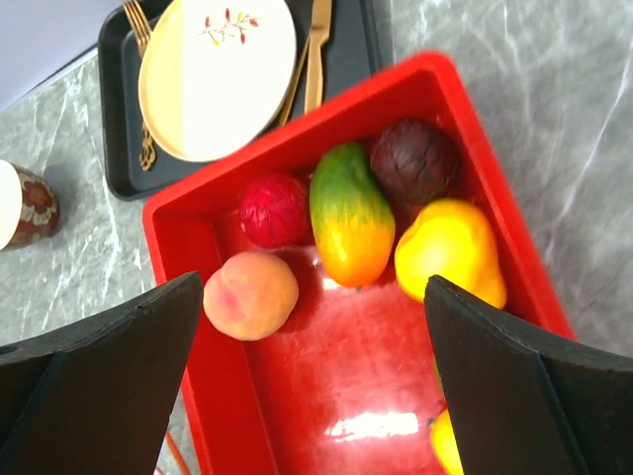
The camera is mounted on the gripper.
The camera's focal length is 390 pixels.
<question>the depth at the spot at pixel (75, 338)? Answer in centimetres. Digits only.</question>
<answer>8.4</answer>
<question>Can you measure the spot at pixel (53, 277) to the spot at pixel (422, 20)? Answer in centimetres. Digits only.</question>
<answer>54.8</answer>
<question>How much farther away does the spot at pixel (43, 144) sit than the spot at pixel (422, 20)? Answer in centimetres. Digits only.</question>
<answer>20.4</answer>
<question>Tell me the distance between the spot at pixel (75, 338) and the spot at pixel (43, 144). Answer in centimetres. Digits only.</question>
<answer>60.0</answer>
